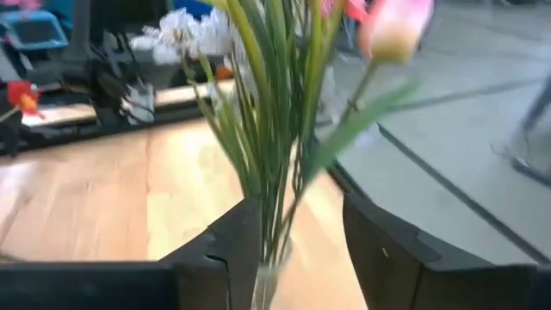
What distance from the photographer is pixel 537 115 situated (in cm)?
202.9

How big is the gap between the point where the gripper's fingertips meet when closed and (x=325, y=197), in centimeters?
33.8

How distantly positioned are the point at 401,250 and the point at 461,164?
6.963 ft

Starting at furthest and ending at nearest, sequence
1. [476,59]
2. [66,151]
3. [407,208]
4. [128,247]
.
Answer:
[476,59]
[407,208]
[66,151]
[128,247]

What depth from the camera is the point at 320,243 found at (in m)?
0.37

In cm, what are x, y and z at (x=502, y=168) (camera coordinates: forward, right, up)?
(178.2, 146.7, -7.9)

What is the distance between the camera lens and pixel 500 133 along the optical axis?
209.0 cm

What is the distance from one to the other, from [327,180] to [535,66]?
3.94m

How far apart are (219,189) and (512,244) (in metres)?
1.60

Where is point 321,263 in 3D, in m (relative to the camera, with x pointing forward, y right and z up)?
(0.351, 0.057, -0.137)

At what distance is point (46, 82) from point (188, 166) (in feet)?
0.77

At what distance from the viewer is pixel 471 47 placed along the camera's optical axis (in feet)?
11.63

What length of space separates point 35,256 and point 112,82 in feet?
1.06

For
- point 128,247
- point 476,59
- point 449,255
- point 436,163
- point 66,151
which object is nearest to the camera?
point 449,255

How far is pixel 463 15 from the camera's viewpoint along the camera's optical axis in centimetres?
468.1

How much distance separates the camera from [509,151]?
1918 millimetres

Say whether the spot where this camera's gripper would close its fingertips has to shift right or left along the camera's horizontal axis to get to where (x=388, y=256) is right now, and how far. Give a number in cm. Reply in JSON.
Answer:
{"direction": "right", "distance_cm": 1.8}

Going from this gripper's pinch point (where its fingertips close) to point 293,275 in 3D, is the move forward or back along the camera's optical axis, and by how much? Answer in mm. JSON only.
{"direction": "forward", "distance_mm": 230}

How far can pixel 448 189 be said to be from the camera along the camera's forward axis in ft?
5.41

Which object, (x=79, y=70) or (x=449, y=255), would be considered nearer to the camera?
(x=449, y=255)

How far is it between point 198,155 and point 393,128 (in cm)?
195.1

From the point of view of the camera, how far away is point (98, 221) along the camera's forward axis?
40.5 centimetres

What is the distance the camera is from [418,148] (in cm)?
195.4

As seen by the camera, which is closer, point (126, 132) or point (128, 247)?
point (128, 247)

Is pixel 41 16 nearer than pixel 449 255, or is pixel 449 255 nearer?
pixel 449 255

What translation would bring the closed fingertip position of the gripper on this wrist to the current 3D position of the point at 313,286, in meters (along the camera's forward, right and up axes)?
(0.219, 0.033, -0.136)

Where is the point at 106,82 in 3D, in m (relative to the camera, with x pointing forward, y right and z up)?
(0.520, -0.324, 0.140)
